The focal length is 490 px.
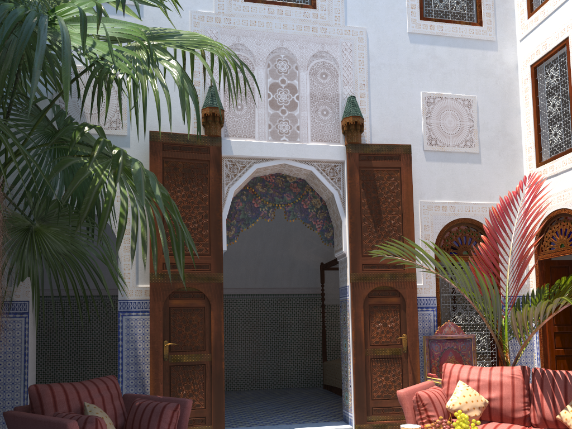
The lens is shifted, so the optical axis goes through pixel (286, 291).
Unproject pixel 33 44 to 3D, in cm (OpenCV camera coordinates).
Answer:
(-155, -152, 300)

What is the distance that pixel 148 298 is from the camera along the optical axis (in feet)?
12.8

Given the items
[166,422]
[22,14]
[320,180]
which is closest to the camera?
[22,14]

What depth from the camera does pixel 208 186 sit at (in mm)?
3974

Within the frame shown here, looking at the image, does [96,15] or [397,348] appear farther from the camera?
[397,348]

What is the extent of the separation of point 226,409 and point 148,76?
3563mm

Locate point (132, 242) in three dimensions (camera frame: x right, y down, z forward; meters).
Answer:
(-1.02, -0.33, 3.25)

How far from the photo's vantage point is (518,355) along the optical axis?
329cm

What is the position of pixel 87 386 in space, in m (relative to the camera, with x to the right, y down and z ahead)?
(-1.15, 0.55, 2.83)

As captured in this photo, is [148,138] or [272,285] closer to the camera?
[148,138]

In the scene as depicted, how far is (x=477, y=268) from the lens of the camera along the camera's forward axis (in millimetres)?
3600

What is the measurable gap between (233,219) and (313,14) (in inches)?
76.8

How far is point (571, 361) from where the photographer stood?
14.4 feet

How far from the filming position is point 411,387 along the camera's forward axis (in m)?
3.19

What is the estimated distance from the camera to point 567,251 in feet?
13.5

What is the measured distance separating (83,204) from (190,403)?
1.48 meters

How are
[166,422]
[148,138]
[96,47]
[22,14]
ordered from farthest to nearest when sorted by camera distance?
[148,138] > [166,422] > [96,47] > [22,14]

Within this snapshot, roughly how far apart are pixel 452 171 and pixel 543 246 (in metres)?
1.06

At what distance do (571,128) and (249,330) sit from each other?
14.5ft

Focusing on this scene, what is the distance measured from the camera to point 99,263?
6494 millimetres

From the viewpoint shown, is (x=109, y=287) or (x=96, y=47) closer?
(x=96, y=47)

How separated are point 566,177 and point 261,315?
4054mm

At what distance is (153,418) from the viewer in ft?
8.94
